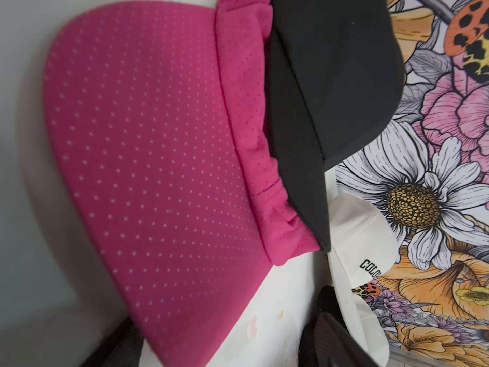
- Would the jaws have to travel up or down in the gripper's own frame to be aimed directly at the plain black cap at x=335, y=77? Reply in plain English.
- In the gripper's frame, pointing straight at the plain black cap at x=335, y=77 requires the gripper to move up.
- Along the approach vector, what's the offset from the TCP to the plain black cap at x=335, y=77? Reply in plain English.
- For the fingertips to be even with the plain black cap at x=335, y=77, the arm must advance 13.5 cm.
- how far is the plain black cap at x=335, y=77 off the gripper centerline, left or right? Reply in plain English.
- I need to move sideways to line up with the plain black cap at x=335, y=77, and the move is 8.0 cm right.
